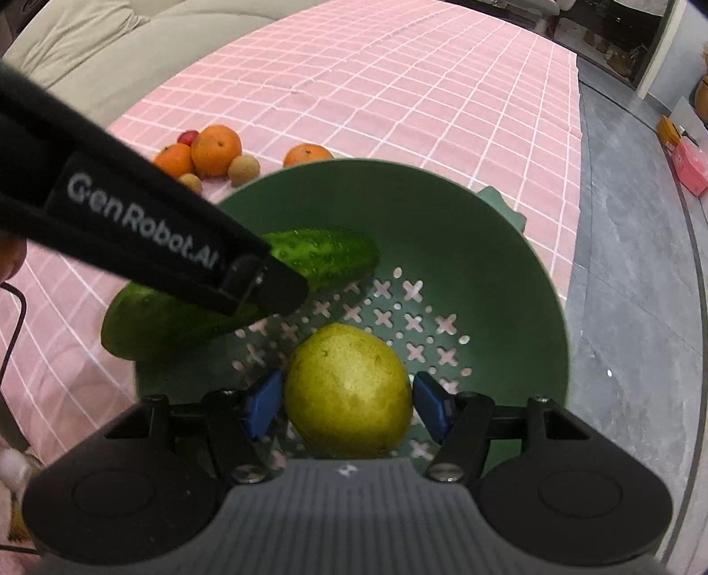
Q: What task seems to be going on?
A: A gripper seems to be picking up or placing a round yellow-green fruit in a basket.
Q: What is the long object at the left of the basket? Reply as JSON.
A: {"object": "cucumber"}
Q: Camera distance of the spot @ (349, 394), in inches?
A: Maybe 4.7in.
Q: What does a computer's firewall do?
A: It filters network traffic to block unwanted connections.
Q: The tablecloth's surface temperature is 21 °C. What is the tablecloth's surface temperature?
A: 21 °C
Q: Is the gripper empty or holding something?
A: The gripper's jaws are closed around something.
